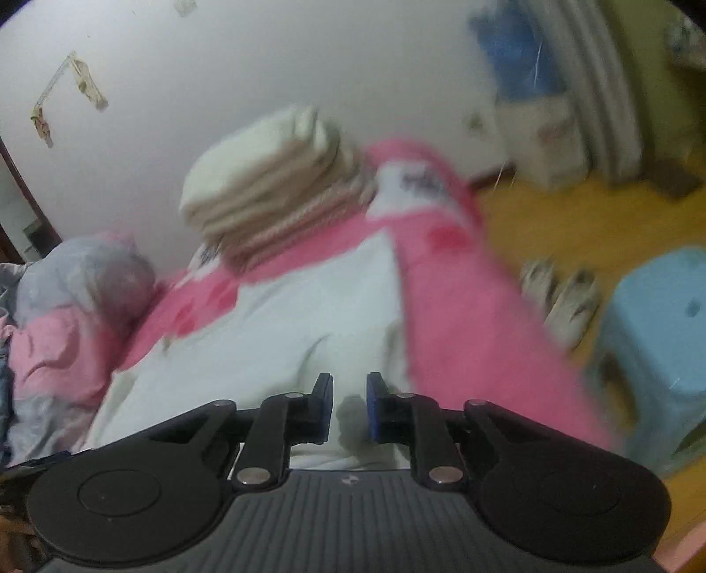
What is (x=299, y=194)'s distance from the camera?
38.8 cm

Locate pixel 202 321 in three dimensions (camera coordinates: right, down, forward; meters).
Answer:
(-0.209, 0.024, 0.430)

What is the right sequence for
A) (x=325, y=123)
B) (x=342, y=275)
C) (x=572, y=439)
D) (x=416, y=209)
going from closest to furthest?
(x=572, y=439) → (x=342, y=275) → (x=416, y=209) → (x=325, y=123)

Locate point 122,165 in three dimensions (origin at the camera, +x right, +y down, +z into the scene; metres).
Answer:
(-1.068, -0.651, 1.169)

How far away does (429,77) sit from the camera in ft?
3.319

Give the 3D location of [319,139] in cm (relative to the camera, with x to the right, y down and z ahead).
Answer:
(-3.7, -19.6, 35.4)

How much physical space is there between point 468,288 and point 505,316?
0.116 feet

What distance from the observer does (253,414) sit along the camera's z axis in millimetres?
87

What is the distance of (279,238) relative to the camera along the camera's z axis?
41.9cm

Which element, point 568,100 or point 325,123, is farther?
point 568,100

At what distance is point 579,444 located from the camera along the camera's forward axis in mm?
58

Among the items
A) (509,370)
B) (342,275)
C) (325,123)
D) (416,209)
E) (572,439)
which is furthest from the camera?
(325,123)

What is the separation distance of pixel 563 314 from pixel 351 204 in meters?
0.544

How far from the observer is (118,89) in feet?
3.124

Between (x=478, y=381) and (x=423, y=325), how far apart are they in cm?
5.7

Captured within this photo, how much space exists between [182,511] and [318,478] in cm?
2.7

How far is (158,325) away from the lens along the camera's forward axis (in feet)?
1.745

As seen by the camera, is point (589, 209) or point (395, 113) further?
point (395, 113)

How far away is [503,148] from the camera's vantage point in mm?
1171

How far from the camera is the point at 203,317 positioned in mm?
435

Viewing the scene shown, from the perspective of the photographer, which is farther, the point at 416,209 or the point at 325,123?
the point at 325,123

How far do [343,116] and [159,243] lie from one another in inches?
41.00

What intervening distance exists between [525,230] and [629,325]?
0.745 m
